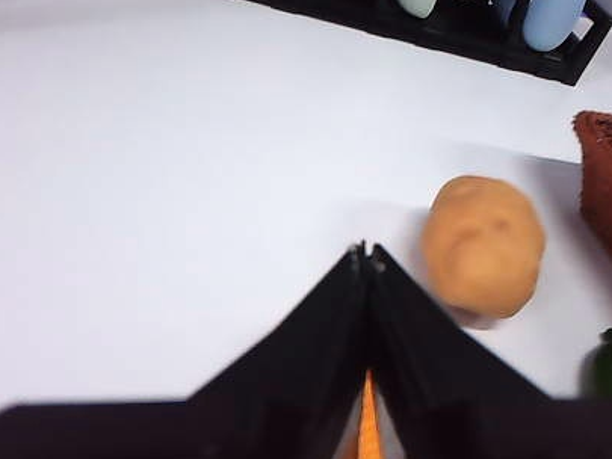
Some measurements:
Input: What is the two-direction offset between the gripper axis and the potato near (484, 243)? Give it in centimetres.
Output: You'd move 5.7 centimetres right and 9.5 centimetres down.
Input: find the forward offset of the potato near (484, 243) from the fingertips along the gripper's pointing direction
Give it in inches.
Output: About 6.9 inches.
